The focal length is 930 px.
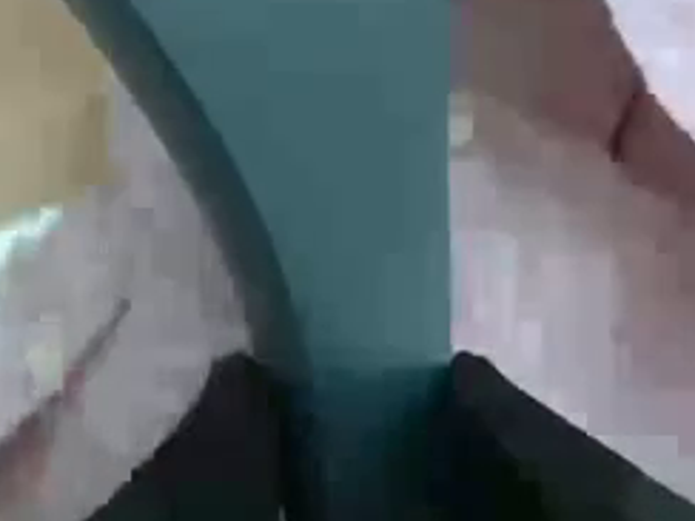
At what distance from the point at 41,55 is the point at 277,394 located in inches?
6.35

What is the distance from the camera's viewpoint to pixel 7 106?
224 mm

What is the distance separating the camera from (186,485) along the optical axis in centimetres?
7.2

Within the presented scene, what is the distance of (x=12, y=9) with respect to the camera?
0.230m

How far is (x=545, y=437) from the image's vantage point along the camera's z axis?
0.278 feet

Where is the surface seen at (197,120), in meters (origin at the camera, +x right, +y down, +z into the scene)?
(-0.016, -0.015, 0.097)

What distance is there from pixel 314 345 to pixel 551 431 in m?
0.027

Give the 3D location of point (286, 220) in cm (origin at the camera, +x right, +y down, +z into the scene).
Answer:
(-0.7, -0.4, 10.1)

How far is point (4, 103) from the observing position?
22.4 cm

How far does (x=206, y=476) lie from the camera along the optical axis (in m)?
0.073

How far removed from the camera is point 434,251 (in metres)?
0.110

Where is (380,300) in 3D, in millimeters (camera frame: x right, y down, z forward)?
(3, 5, 105)

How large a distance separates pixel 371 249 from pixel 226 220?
1.7cm

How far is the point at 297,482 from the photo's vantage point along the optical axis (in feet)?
0.334

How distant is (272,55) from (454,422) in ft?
0.145

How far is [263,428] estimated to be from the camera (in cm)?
8.6
